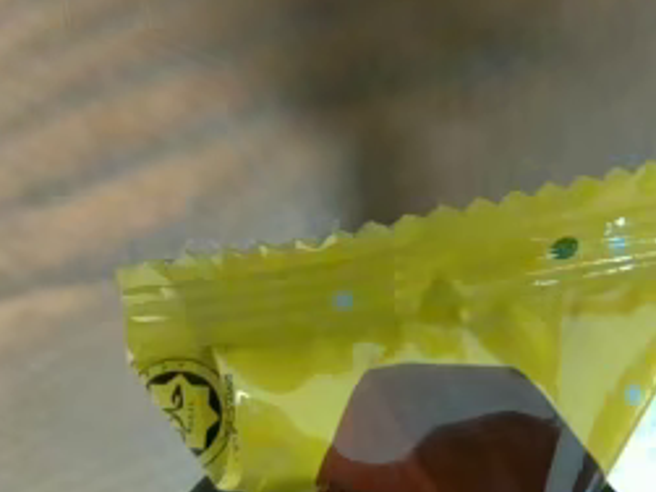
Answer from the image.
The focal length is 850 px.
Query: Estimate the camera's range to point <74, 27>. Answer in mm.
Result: 175 mm
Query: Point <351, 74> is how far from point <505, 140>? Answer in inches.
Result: 1.3 in
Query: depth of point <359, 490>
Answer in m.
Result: 0.074 m
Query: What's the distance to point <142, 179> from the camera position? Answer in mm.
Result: 178 mm
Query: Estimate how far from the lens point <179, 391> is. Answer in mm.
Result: 79 mm
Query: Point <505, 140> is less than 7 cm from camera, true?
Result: no
